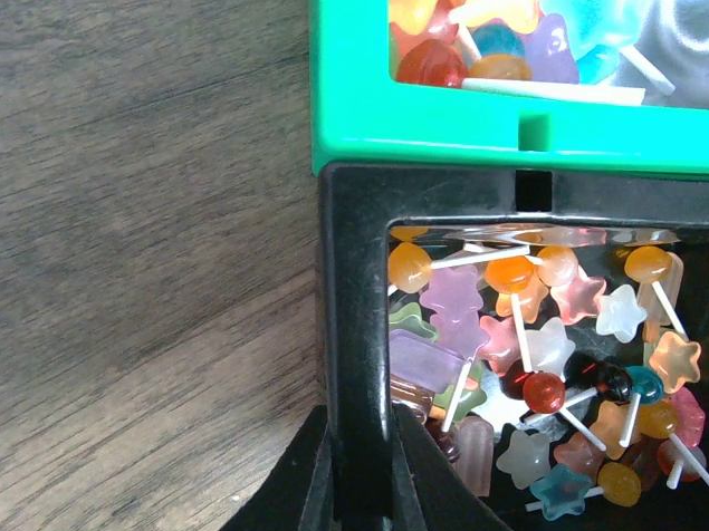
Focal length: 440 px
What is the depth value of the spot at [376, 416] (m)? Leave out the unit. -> 0.073
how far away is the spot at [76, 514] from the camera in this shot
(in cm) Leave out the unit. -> 12.8
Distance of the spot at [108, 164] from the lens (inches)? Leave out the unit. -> 5.1
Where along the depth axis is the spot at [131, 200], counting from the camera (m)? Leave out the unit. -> 0.130
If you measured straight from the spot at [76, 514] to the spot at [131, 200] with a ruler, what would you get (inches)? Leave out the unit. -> 3.7
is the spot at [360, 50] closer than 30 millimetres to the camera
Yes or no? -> no
